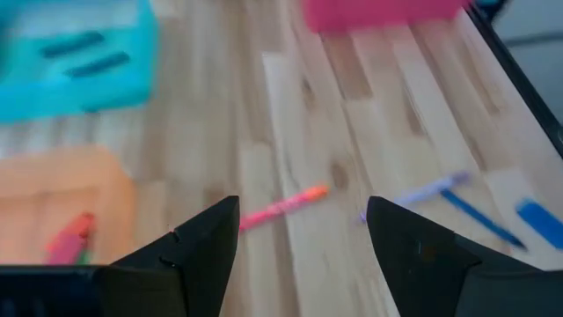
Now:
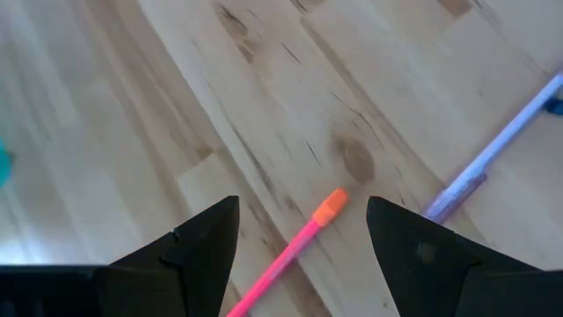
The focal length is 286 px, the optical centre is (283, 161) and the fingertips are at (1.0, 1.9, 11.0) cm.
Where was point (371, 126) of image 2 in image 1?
[355, 167]
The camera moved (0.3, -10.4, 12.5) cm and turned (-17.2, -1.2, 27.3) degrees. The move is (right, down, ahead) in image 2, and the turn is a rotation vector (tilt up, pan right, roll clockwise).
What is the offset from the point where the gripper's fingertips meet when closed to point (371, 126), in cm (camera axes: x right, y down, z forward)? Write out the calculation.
Match in image 1: (355, 167)
Lens distortion: small
Without the rotation = (355, 167) rotated by (17.2, 1.2, -27.3) degrees = (339, 44)
Shift in y = 44 − 126 = -82 px
Pixels from centre = 44 − 161 = -117 px
Depth = (focal length × move down − pixels from centre × move ahead) ÷ shift = (286 × (-10.4) − (-117) × 12.5) ÷ (-82) = (-2974.4 − (-1462.5)) ÷ (-82) = -1511.9 ÷ (-82) = 18.4 cm
Right of the camera = (x − centre x) × depth ÷ focal length = (371 − 283) × 18.4 ÷ 286 = 5.7 cm
Down from the camera = (y − centre y) × depth ÷ focal length = (126 − 161) × 18.4 ÷ 286 = -2.3 cm
From the fingertips = (right, down, depth) − fingertips = (5.7, -2.3, 18.4) − (1.0, 1.9, 11.0) = (4.7, -4.2, 7.4) cm
Between the fingers? no
